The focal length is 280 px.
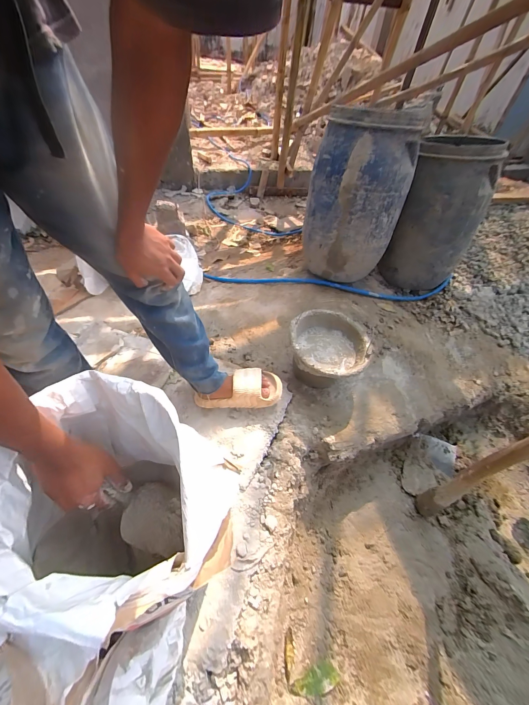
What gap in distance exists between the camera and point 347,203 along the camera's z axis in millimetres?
1018

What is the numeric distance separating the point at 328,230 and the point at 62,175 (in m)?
0.911

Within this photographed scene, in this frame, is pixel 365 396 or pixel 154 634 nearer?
pixel 154 634

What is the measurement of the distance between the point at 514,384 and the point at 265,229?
1.746 m

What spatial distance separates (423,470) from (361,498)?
24.5 centimetres

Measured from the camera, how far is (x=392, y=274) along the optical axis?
134.1 cm

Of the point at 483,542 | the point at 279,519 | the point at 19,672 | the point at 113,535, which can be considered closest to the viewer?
the point at 19,672

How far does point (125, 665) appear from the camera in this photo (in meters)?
0.419

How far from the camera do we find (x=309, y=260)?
1.329 m

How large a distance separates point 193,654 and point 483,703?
0.674m

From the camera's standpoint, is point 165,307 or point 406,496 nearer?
point 165,307

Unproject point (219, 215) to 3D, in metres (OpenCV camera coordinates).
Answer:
(-0.346, -1.062, 2.178)

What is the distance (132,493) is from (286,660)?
59.2cm

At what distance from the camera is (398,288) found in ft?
4.478

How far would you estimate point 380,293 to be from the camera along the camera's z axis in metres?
1.368

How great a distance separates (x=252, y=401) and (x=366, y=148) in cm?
87.1

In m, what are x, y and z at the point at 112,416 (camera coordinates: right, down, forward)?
(-0.228, 0.095, 0.422)

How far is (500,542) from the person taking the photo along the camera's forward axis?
2.669 ft

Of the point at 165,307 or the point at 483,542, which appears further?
the point at 483,542

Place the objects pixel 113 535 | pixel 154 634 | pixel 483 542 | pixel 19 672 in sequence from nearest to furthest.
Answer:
pixel 19 672 → pixel 154 634 → pixel 113 535 → pixel 483 542

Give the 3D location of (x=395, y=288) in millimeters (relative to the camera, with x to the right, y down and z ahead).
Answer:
(642, -316, 1376)

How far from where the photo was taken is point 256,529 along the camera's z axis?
673mm

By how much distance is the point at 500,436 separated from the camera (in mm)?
1009
